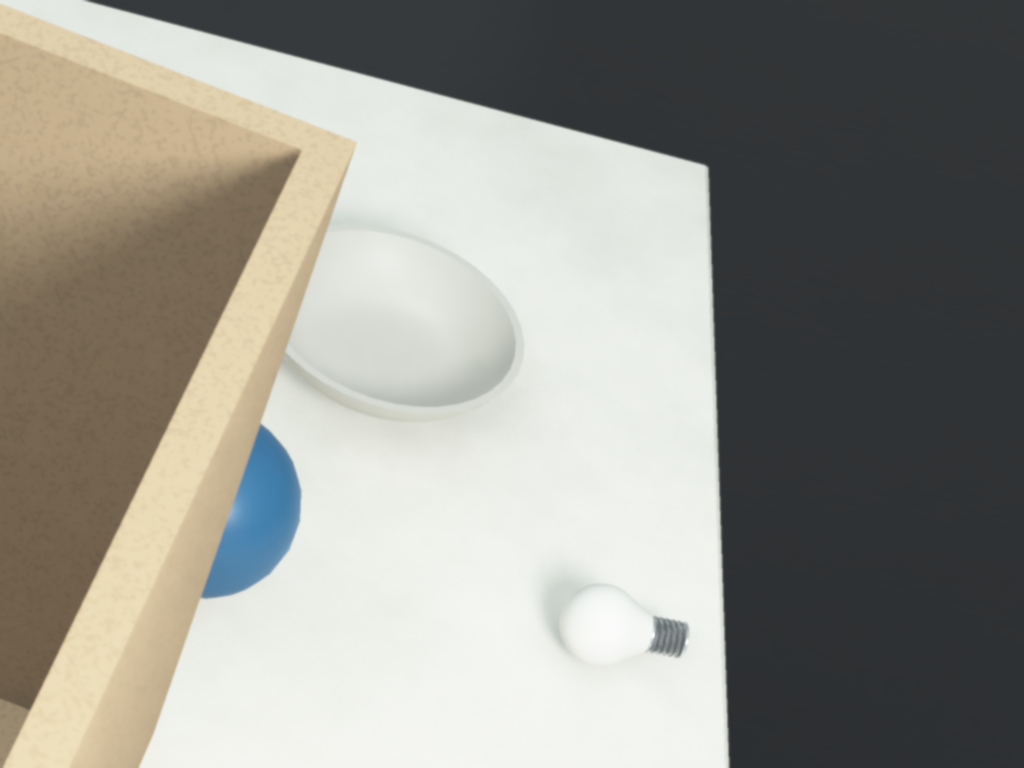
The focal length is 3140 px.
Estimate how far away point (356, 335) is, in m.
1.041
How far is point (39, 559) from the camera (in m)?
0.845
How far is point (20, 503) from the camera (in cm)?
83.4
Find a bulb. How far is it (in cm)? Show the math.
Pixel: (616, 627)
Edges: (606, 664), (637, 603)
Size in the image = sqrt((637 - 606)**2 + (664 - 603)**2) = 68 px
Real size ~ 2.1 cm
Depth = focal length * real size / size in the image = 3140 * 2.1 / 68 = 97.0 cm
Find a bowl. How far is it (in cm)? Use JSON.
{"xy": [403, 328], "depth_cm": 105.1}
